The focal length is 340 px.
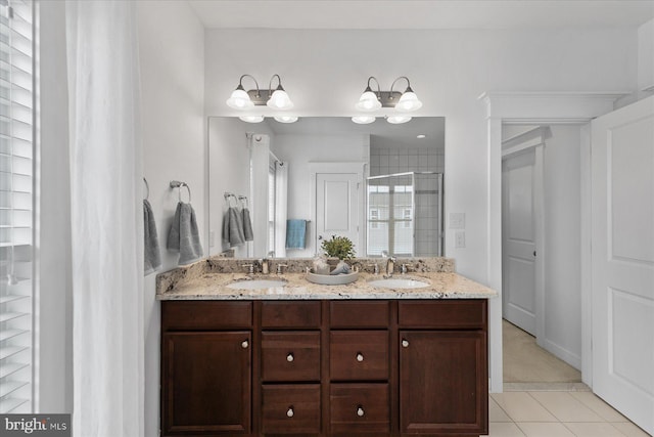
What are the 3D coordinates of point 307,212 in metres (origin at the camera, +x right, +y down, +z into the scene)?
(-0.14, -0.04, 2.43)

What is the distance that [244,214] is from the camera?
8.00ft

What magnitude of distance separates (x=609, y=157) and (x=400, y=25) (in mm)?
1638

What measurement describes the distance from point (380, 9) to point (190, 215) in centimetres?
177

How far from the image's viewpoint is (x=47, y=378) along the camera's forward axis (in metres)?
1.05

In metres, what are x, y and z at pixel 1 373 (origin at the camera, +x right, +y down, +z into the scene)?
(-0.88, 0.42, 0.91)

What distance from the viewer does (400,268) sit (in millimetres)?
2379

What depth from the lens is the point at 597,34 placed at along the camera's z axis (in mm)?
2391

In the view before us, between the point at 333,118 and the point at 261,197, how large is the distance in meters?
0.77

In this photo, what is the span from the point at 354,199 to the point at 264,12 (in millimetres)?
1371

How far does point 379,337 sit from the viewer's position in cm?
178

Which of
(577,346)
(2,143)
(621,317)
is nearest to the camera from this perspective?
(2,143)

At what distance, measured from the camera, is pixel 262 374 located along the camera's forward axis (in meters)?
1.77

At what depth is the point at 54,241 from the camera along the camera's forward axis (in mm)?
1073

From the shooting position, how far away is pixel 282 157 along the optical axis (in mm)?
2424

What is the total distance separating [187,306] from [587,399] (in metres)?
2.66

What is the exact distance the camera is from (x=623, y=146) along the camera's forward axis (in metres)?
2.10

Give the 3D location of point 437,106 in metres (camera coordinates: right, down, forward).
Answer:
(0.79, -0.80, 2.42)

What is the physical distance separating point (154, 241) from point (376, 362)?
4.19 ft

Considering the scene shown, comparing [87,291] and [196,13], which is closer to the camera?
[87,291]

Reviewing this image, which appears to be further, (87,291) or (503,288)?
(503,288)

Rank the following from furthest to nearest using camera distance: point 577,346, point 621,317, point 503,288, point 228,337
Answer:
point 503,288
point 577,346
point 621,317
point 228,337

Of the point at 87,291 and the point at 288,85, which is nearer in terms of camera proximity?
the point at 87,291
